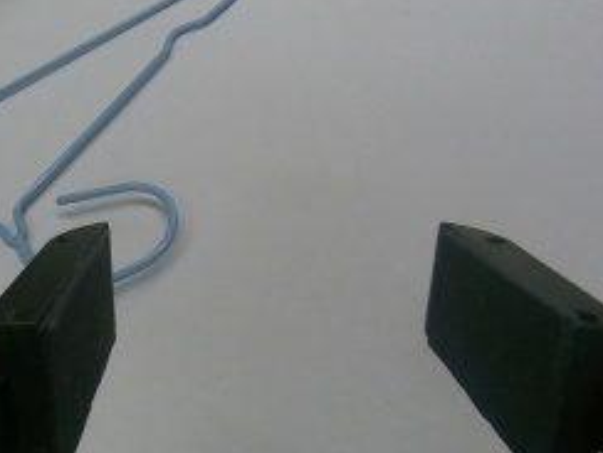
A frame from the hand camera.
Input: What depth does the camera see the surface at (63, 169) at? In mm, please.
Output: Approximately 260 mm.
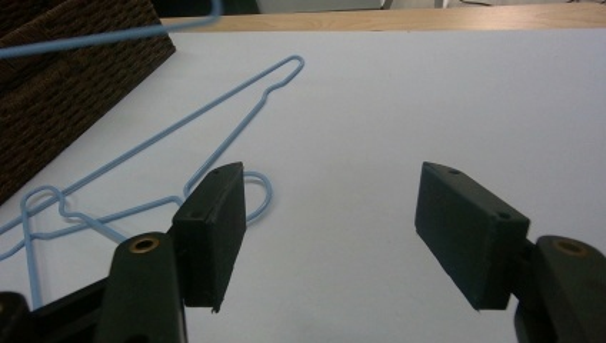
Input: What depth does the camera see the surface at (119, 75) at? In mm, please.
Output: Approximately 412 mm.
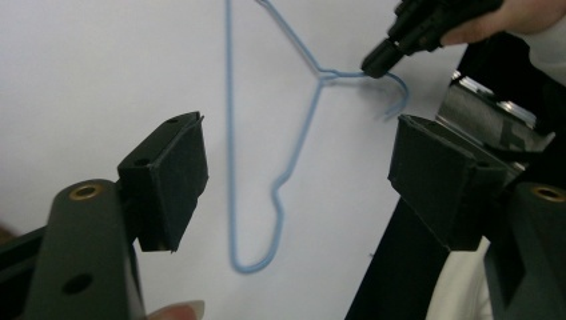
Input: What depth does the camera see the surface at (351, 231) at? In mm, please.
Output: Approximately 245 mm.
